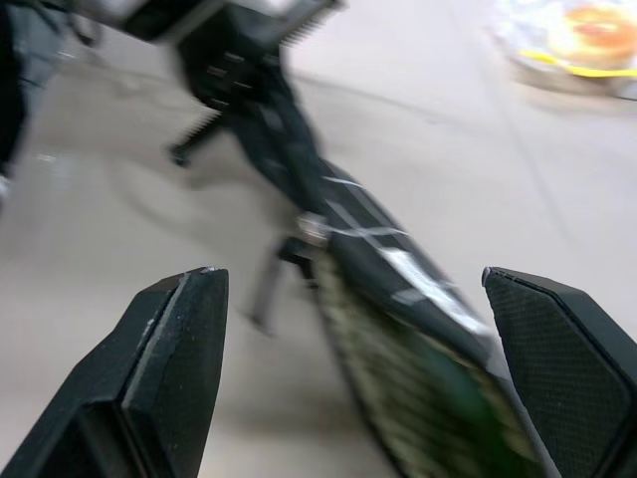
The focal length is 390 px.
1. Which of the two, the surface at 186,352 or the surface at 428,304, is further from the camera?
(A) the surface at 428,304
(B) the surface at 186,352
A
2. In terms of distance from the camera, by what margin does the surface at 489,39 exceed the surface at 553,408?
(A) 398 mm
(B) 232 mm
A
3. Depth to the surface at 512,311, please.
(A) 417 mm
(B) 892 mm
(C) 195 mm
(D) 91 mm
D
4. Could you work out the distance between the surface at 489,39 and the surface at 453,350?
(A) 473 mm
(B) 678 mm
A
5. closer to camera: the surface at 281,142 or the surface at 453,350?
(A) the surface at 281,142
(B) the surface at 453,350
B
